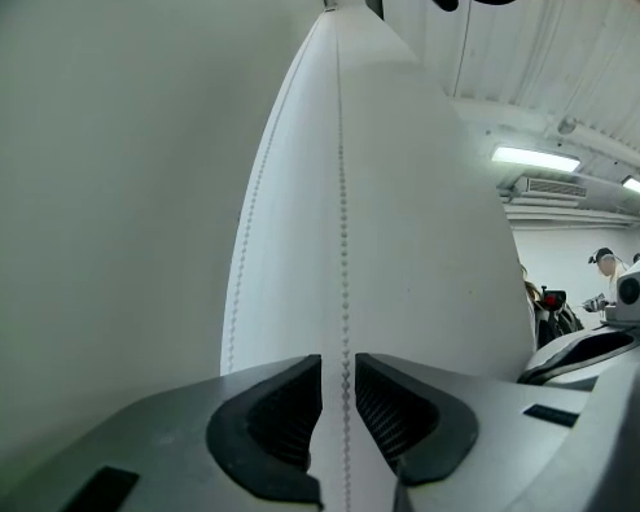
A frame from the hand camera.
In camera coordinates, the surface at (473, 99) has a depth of 1044 millimeters.
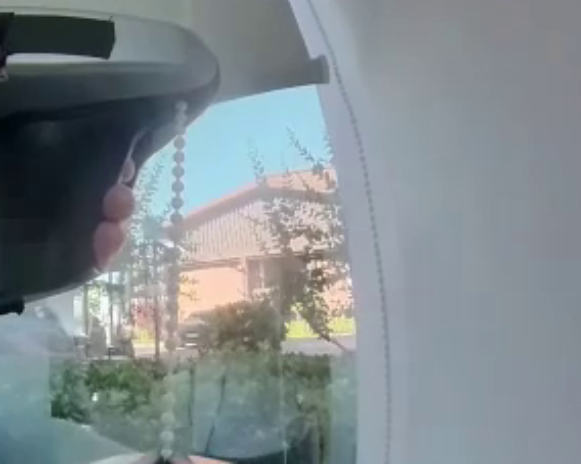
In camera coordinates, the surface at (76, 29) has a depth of 76 millimeters.
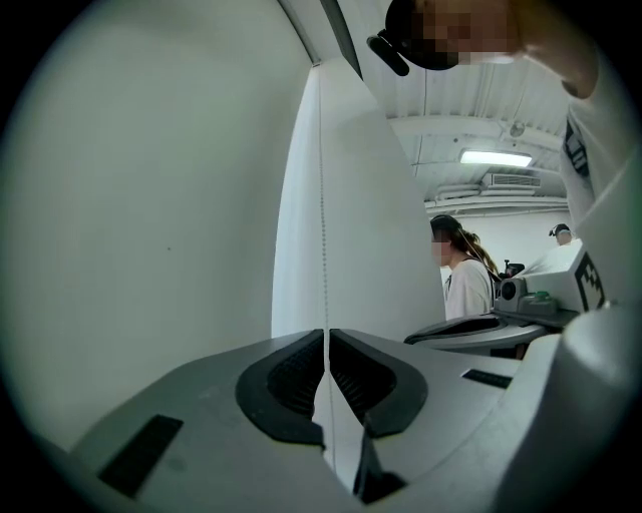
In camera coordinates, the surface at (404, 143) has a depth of 1371 millimeters.
